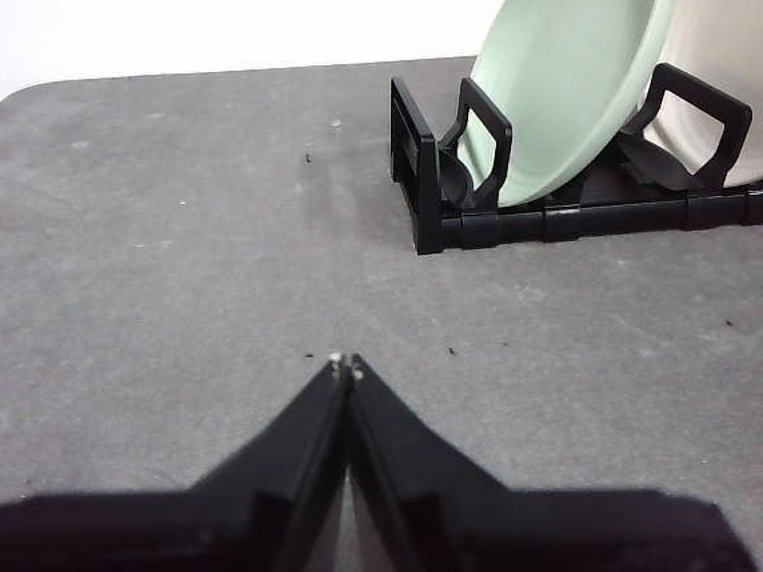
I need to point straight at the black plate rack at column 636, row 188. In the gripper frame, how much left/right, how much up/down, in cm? The sideways and vertical offset from the gripper's axis to the black plate rack at column 636, row 188 is 20.3 cm right and 3.6 cm down.
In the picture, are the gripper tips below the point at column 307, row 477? No.
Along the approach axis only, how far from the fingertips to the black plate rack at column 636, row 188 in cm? The black plate rack at column 636, row 188: 31.0 cm.
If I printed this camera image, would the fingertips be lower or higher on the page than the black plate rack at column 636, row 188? In the camera image, the fingertips appear lower than the black plate rack at column 636, row 188.
